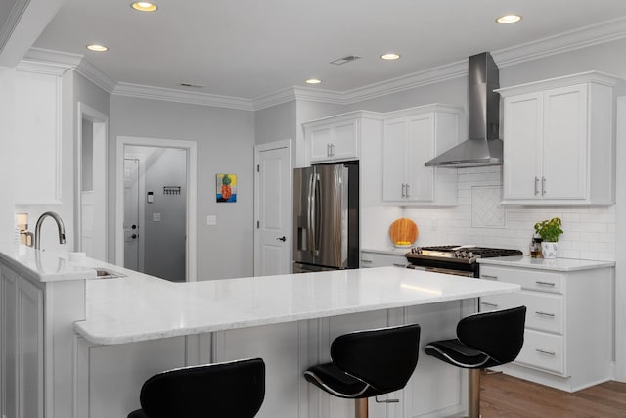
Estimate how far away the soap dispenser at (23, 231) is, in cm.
436.7
